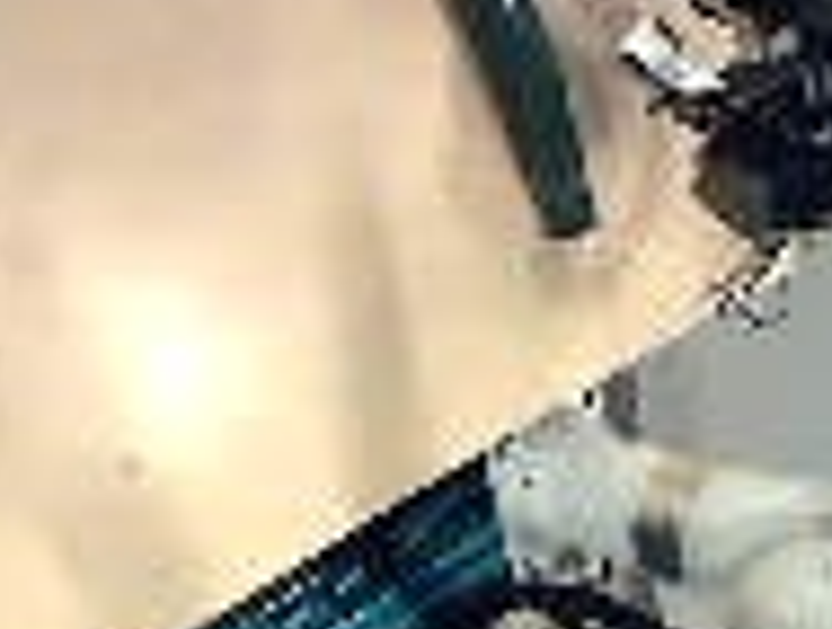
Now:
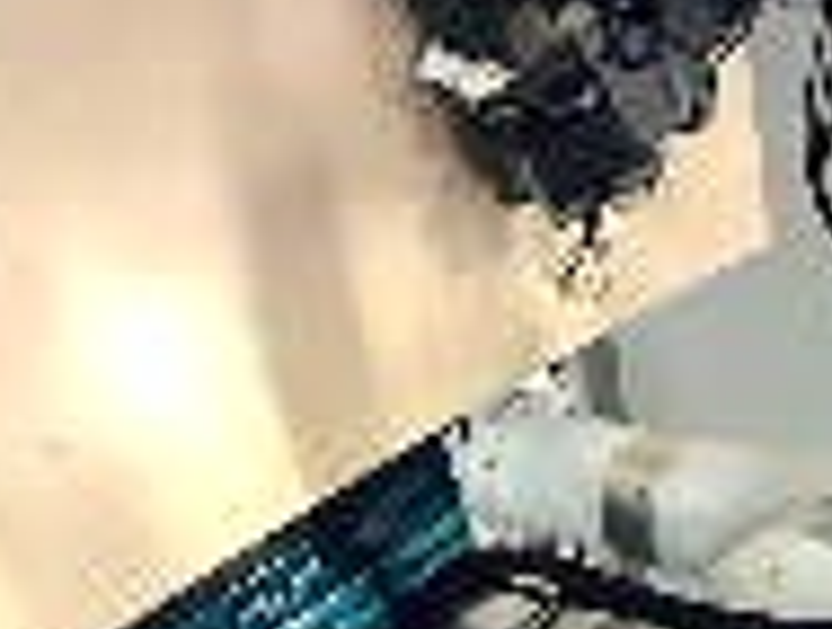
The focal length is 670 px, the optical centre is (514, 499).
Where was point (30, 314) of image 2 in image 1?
[102, 335]
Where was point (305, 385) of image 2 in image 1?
[356, 409]
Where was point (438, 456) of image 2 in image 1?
[476, 473]
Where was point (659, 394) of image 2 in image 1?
[682, 400]
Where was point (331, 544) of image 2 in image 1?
[375, 557]
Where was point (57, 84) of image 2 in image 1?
[130, 107]
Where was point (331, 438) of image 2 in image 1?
[382, 457]
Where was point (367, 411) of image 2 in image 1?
[416, 431]
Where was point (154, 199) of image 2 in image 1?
[223, 224]
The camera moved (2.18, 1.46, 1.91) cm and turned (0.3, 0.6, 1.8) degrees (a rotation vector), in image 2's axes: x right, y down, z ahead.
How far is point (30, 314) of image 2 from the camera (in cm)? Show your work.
In image 1: (102, 335)
Lens distortion: too large to triangulate
Depth by eye ≈ 25.2 cm
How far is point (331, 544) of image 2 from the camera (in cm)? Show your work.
In image 1: (375, 557)
Lens distortion: small
Corrected for the turn = (375, 557) rotated by (-0.3, -0.6, -1.8) degrees = (370, 565)
Disparity in x = 370 − 331 = 39 px
Pixels from centre = 370 − 514 = -144 px
Depth = (focal length × move right − pixels from centre × move ahead) ÷ disparity = (670 × 2.18 − (-144) × 1.91) ÷ 39 = (1460.6 − (-275.04)) ÷ 39 = 1735.64 ÷ 39 = 44.5 cm
